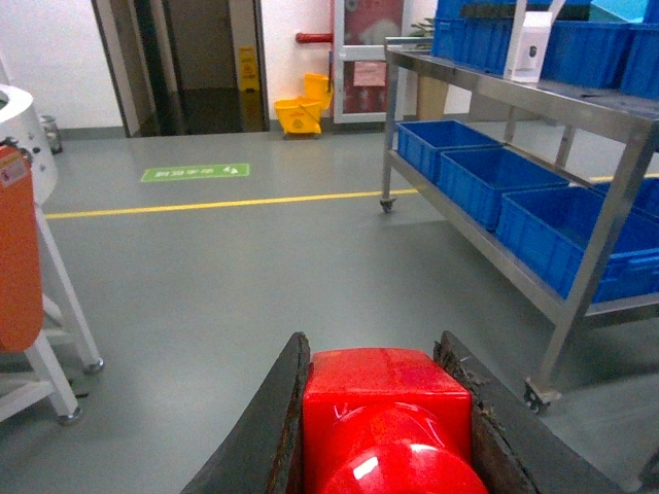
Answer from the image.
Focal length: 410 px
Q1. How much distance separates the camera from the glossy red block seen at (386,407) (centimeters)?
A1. About 7.7 centimeters.

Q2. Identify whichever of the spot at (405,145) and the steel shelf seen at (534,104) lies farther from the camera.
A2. That would be the spot at (405,145).

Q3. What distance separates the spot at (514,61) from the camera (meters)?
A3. The spot at (514,61) sits about 1.313 meters away.

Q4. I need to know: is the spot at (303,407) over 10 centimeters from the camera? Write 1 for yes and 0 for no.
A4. 0

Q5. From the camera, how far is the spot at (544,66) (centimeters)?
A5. Its depth is about 138.2 centimeters.

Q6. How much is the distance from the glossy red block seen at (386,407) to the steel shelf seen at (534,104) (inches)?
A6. approx 50.0 inches

